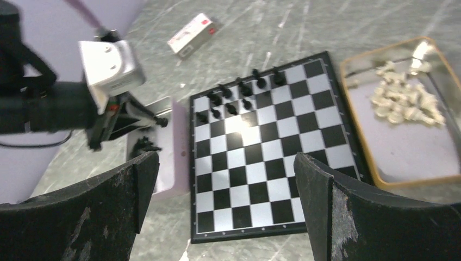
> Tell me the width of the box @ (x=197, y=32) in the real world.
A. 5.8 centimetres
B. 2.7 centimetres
A. 5.8 centimetres
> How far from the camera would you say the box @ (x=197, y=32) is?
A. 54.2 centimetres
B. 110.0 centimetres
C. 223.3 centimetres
A. 54.2 centimetres
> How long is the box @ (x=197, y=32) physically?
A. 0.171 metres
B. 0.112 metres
B. 0.112 metres
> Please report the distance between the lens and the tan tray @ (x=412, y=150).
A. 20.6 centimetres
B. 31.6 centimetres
B. 31.6 centimetres
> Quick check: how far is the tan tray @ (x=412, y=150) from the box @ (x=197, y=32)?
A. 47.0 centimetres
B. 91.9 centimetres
A. 47.0 centimetres
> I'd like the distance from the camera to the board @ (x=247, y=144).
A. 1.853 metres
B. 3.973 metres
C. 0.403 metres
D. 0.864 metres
C. 0.403 metres
